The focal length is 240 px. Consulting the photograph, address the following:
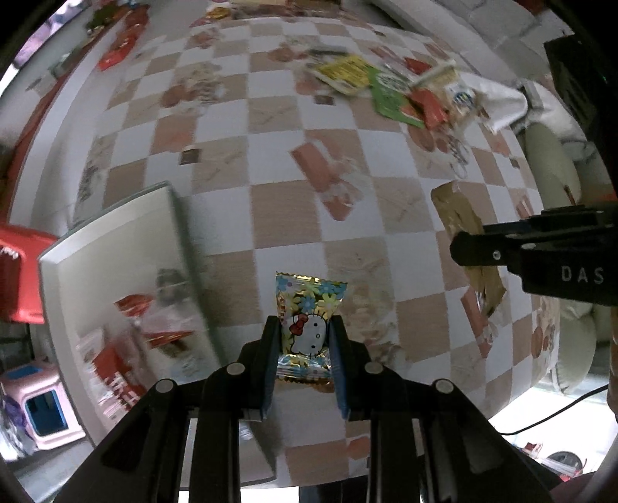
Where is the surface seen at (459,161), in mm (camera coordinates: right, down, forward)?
(211, -139, 250)

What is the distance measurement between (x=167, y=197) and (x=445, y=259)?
0.280m

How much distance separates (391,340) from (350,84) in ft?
1.028

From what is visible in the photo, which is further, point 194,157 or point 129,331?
point 194,157

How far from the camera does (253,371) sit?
7.7 centimetres

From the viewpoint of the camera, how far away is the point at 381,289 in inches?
8.36

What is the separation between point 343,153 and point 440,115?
0.172 metres

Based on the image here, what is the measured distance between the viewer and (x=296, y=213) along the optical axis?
218 millimetres

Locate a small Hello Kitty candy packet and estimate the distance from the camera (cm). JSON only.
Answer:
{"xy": [309, 309], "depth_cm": 12.1}

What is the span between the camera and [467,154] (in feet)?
0.833

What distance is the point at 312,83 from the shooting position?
250 millimetres

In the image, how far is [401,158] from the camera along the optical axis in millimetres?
239

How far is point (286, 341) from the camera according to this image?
12.1 cm

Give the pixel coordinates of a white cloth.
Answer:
[498,100]

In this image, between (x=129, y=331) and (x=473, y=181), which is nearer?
(x=129, y=331)

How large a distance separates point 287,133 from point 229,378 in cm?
24.2

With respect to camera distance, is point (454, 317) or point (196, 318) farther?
point (454, 317)

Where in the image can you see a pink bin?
[42, 406]

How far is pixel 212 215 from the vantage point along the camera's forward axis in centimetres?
21.1

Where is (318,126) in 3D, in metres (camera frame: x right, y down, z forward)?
(0.017, -0.156, 0.237)
